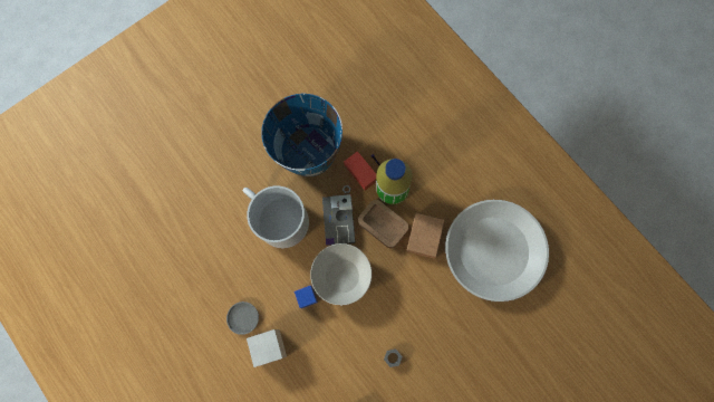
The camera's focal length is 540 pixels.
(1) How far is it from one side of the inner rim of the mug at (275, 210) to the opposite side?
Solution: ~3.4 inches.
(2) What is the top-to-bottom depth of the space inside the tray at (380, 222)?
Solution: ~0.3 inches.
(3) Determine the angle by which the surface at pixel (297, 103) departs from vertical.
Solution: ~8 deg.
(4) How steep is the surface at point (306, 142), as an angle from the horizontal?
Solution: ~0 deg.
